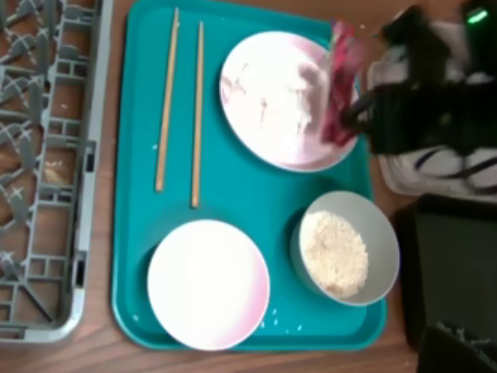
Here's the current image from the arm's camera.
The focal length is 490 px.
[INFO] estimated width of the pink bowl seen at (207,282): 119 millimeters
